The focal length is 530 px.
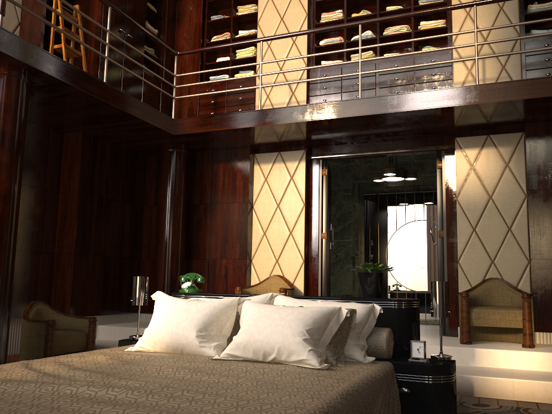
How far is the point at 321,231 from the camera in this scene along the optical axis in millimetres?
5575

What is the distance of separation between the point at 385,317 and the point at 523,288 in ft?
7.76

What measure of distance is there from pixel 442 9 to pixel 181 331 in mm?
3579

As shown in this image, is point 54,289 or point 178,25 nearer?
point 54,289

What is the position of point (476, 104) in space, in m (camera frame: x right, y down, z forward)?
(1.62, -0.83, 4.28)

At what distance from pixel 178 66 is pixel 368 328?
4.73m

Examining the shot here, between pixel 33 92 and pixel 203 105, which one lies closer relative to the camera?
pixel 33 92

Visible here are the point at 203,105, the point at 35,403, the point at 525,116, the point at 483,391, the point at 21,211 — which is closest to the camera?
the point at 35,403

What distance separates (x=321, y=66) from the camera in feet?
16.0

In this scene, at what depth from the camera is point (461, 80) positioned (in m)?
5.08

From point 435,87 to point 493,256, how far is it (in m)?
1.73

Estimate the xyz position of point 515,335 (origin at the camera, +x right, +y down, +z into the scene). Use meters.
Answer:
(2.03, 1.09, 4.46)

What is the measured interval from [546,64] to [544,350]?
102 inches

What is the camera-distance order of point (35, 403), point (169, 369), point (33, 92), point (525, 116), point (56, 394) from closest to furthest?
point (35, 403) → point (56, 394) → point (169, 369) → point (33, 92) → point (525, 116)

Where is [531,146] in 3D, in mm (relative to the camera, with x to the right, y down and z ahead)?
(2257, -535, 4680)

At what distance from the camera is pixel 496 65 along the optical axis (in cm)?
498

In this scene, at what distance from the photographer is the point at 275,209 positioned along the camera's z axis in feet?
18.5

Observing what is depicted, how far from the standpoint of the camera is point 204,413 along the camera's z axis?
4.64 feet

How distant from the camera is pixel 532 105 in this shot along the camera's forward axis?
4277 millimetres

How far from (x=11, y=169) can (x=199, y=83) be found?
225 centimetres

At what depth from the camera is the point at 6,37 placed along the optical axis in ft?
11.6

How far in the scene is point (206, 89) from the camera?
20.5ft

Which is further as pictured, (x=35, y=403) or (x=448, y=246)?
(x=448, y=246)
